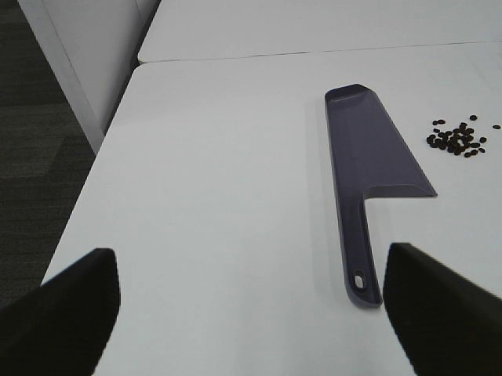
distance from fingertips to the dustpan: 14.9 inches
